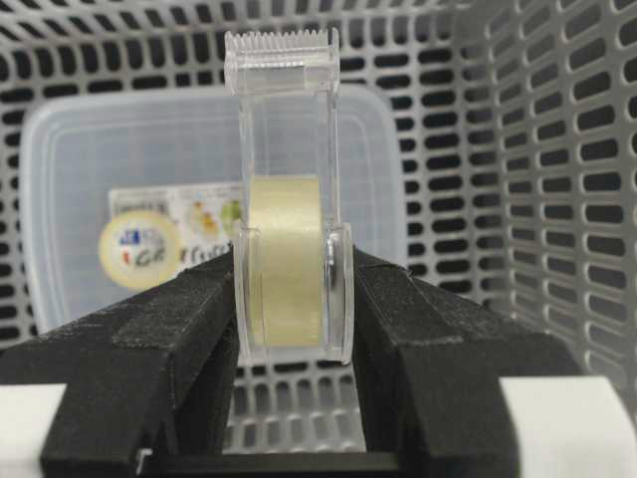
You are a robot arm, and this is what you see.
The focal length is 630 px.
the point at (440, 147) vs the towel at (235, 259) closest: Towel not found
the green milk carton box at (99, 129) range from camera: Not found
camera depth of the point at (415, 200): 43.9 cm
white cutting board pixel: Not in view
translucent rectangular box (x, y): (109, 158)
nearer of the point at (603, 169) and the point at (465, 136): The point at (603, 169)
